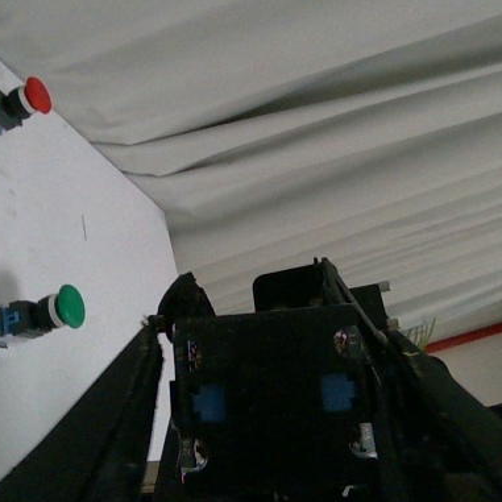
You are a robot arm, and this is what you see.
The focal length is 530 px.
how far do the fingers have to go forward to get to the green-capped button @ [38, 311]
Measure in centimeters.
26.1 cm
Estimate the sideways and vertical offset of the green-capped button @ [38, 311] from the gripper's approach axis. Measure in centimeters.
left: 15.8 cm; down: 21.8 cm
